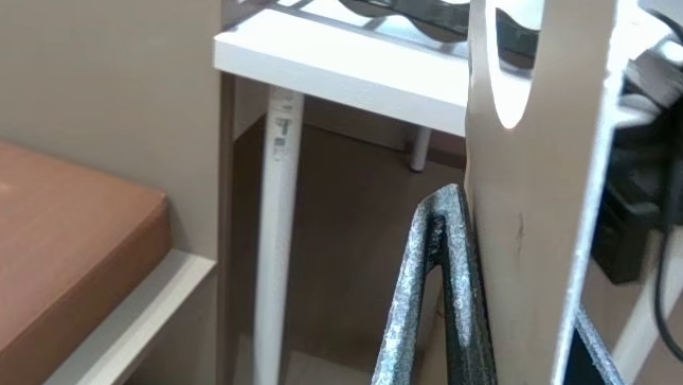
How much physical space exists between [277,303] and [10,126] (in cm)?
38.9

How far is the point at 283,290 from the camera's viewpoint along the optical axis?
2.989 ft

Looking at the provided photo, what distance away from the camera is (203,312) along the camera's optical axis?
92.6 centimetres

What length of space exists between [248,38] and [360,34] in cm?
13.2

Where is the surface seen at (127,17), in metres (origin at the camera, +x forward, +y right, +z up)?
(0.747, -0.219, 0.179)

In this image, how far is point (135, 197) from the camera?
2.679 ft

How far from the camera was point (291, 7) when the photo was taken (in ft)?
2.713

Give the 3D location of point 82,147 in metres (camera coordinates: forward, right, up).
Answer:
(0.854, -0.305, 0.051)

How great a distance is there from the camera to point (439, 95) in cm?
66.9

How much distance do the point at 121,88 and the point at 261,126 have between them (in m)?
0.166

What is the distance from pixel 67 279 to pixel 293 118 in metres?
0.282

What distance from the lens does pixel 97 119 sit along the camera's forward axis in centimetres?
82.6

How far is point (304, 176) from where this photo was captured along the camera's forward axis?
5.954 feet

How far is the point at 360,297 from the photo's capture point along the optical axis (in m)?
1.451

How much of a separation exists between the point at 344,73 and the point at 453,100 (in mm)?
109

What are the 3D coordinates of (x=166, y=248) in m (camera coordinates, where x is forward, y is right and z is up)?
(0.864, -0.212, -0.070)

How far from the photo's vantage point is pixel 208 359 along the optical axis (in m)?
0.970
